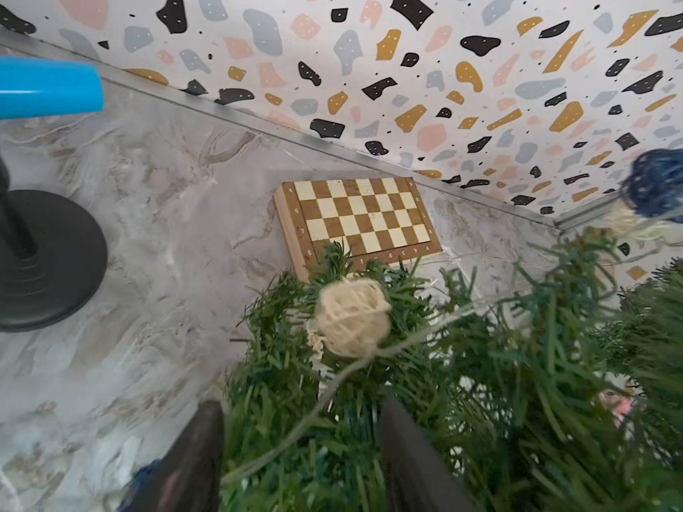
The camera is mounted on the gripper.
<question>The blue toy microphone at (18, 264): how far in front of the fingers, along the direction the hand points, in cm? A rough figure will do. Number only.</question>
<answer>17</answer>
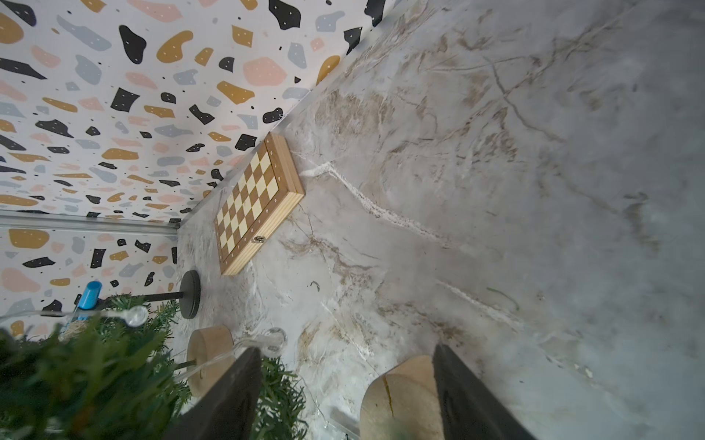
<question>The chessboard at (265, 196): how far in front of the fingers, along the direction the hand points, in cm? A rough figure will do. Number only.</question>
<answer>30</answer>
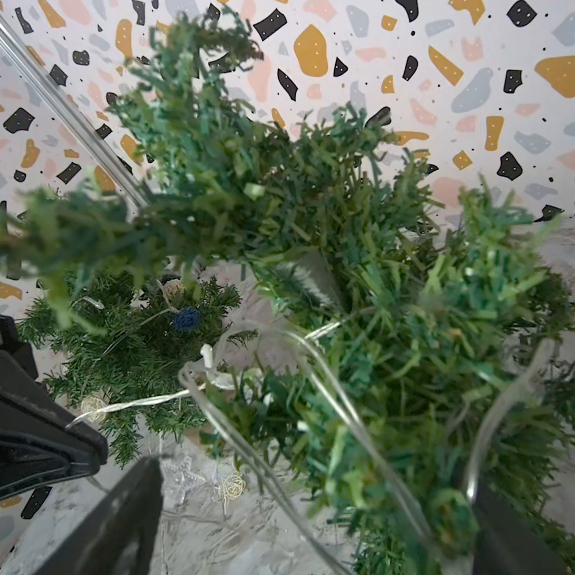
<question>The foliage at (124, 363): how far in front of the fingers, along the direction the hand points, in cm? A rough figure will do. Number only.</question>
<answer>28</answer>
